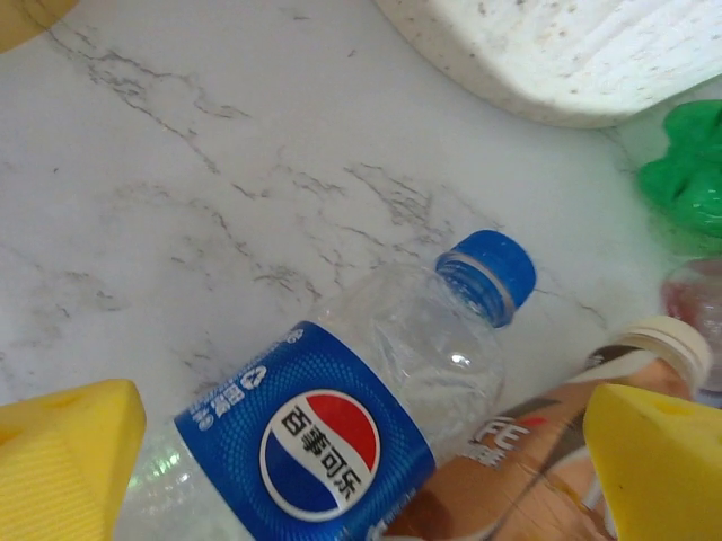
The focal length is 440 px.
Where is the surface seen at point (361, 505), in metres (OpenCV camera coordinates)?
(0.000, 0.052, 0.095)

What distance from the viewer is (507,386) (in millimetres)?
174

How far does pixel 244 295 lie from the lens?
0.152 metres

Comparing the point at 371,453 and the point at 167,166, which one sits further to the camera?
the point at 167,166

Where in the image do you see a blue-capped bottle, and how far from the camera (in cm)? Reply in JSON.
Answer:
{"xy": [339, 440], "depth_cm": 9.7}

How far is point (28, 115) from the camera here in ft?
0.468

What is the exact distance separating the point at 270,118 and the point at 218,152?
2.4 cm

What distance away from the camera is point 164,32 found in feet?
0.527

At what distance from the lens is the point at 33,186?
13.9 cm

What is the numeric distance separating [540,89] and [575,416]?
4.97 inches

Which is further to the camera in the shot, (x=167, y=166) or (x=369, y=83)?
(x=369, y=83)

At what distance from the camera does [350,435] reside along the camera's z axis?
0.321ft

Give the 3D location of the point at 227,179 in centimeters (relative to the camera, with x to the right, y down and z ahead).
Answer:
(-4.7, -3.2, 15.8)

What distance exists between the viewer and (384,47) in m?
0.187

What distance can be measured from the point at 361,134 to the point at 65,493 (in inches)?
5.76

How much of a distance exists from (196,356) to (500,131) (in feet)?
0.512

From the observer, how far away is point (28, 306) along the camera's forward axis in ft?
0.437

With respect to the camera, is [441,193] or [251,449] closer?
[251,449]
